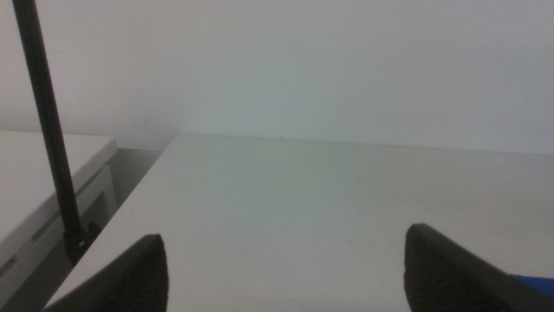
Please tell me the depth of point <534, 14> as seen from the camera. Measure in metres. 0.544
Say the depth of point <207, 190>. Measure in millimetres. 505
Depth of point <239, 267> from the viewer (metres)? 0.377
